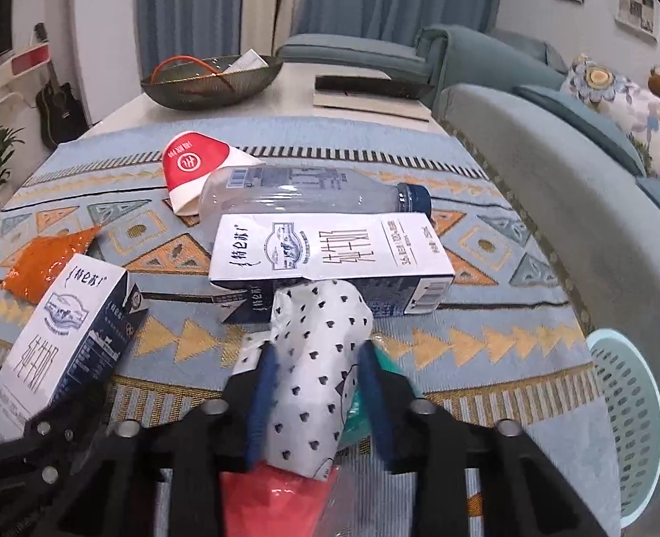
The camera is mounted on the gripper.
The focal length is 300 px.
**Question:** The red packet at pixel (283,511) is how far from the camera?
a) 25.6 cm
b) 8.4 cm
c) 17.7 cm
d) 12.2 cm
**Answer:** b

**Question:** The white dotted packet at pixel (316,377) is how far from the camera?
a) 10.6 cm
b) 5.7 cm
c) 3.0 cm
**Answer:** a

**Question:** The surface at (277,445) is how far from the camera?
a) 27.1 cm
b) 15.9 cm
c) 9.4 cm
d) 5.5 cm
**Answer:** c

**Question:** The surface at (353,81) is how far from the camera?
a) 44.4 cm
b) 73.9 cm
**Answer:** a

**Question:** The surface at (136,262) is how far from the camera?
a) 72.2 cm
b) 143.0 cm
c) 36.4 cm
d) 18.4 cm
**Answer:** d

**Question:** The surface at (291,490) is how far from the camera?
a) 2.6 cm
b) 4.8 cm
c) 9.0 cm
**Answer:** c

